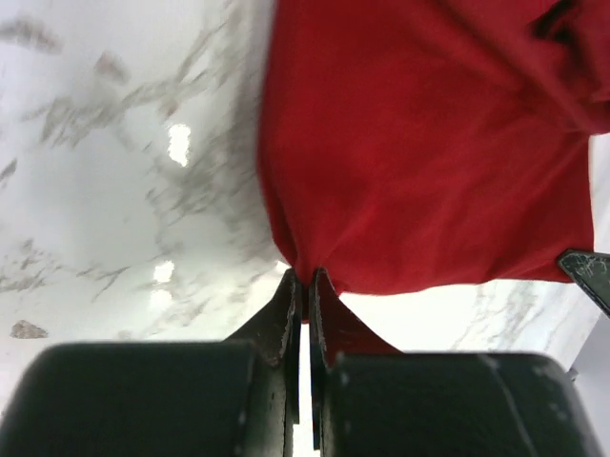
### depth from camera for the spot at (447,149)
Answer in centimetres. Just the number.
20.4

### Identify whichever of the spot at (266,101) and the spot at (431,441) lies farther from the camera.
spot at (266,101)

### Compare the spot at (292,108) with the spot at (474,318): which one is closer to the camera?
spot at (292,108)

